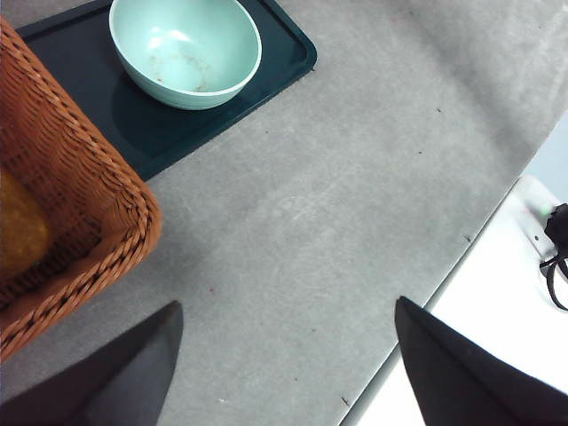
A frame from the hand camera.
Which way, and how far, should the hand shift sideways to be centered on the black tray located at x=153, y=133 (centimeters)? 12.0 left
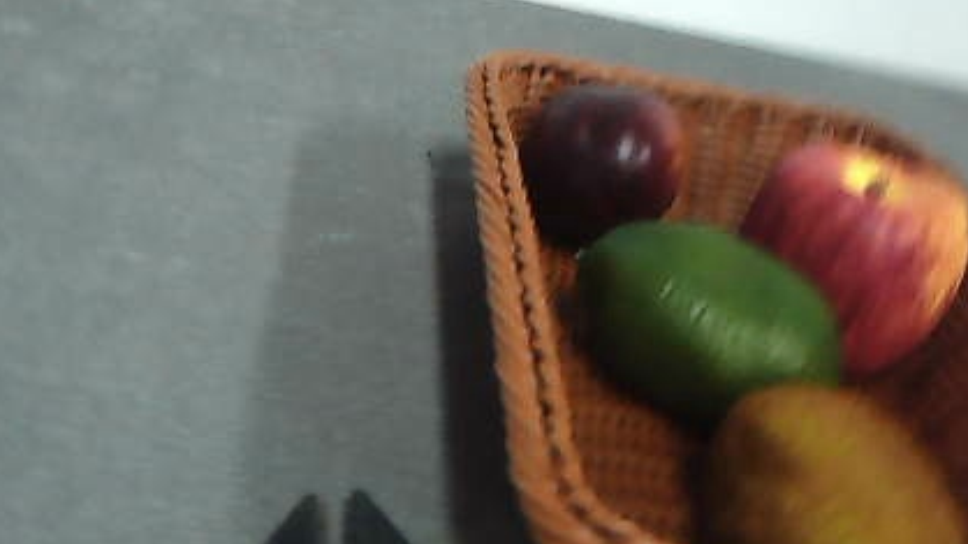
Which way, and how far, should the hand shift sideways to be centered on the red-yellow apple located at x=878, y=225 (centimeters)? 17.1 right
